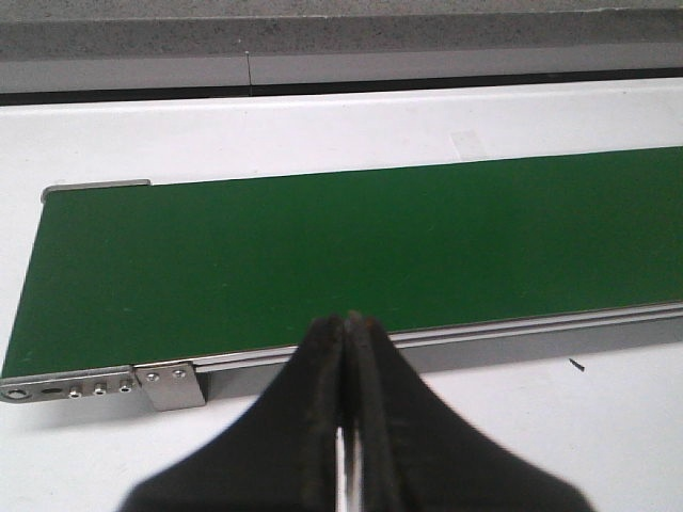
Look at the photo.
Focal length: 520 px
Which is nearer to the camera, would you say: point column 191, row 189 or point column 263, row 96? point column 191, row 189
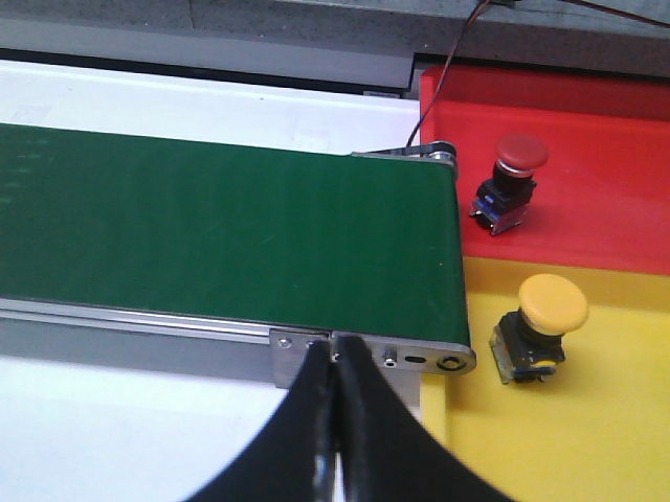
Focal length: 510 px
Which is nearer to the camera, would you say: point column 21, row 217 or point column 32, row 32? point column 21, row 217
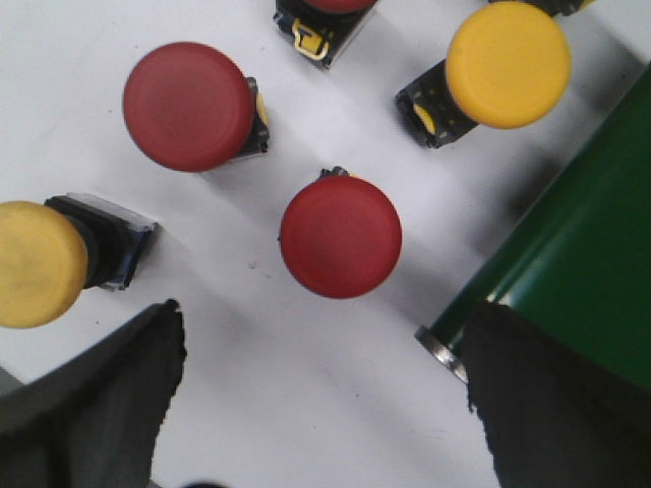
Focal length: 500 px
Which is nearer to the camera, would you say: point column 146, row 392 or point column 522, row 256? point column 146, row 392
